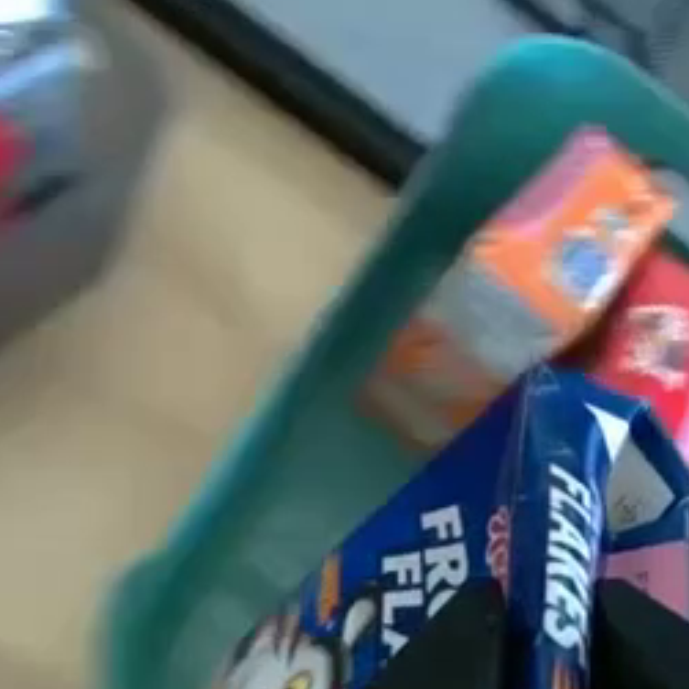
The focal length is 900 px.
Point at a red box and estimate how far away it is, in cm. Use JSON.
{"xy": [673, 322], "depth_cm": 26.4}
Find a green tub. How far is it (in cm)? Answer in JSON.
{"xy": [314, 462], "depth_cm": 33.7}
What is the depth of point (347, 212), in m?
0.385
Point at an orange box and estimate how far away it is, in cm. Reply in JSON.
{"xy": [525, 289], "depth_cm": 25.7}
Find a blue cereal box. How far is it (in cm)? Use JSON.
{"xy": [558, 487], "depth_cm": 10.4}
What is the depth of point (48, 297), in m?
0.308
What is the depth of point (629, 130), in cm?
31.5
